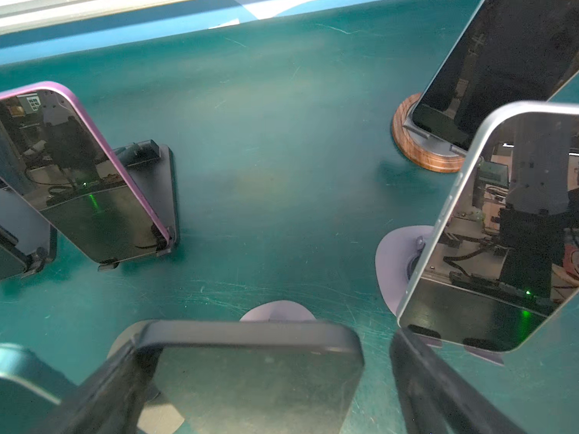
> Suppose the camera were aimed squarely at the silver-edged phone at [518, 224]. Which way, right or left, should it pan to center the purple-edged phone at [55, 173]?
left
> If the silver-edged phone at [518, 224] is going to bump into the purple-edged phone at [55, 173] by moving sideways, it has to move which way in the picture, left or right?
left
